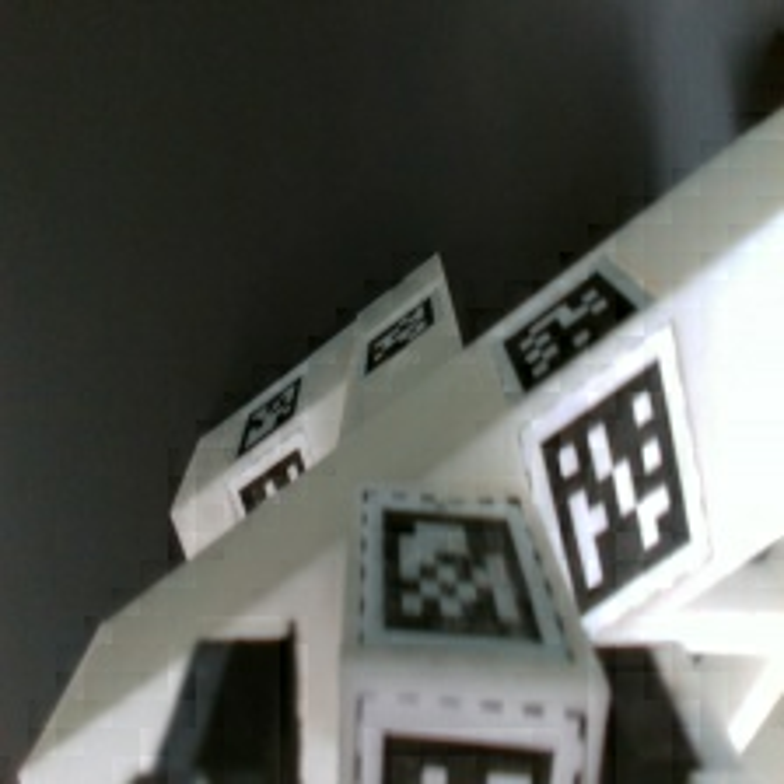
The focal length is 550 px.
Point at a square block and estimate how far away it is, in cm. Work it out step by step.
Position in the image: (463, 659)
Endpoints: (344, 635), (579, 635)
Apparent size = 579 − 344 = 235 px
Real size ≈ 2.7 cm
Distance = focal length × real size / apparent size = 550 × 2.7 / 235 = 6.3 cm
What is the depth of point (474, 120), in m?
0.18
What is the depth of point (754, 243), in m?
0.08
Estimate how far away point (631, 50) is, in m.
0.17
